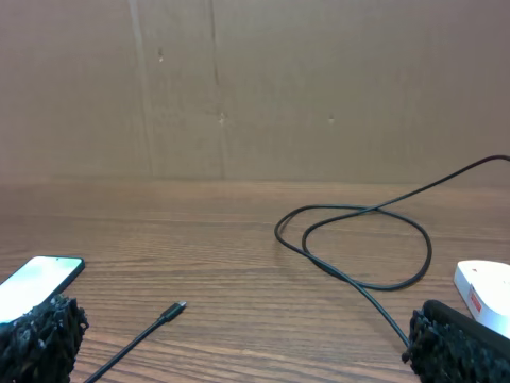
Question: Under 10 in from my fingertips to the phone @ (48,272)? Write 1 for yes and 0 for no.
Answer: 0

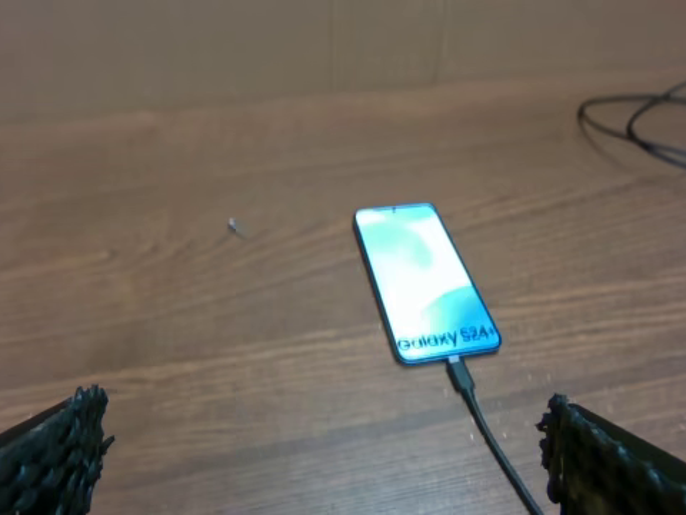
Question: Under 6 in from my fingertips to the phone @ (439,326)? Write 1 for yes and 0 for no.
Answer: 0

